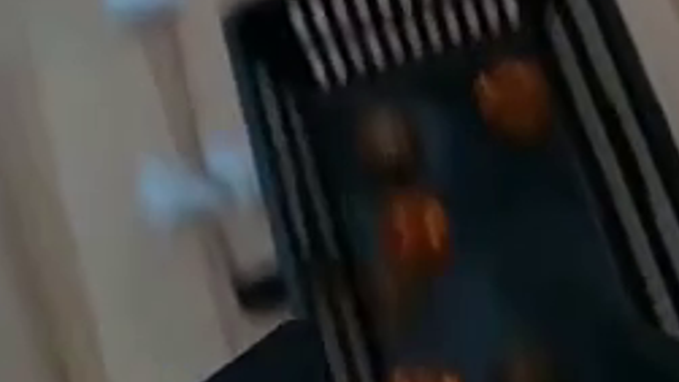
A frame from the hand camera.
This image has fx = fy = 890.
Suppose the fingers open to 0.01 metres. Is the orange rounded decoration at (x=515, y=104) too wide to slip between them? yes
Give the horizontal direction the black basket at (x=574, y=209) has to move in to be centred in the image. left
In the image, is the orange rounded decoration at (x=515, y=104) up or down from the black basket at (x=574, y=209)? up
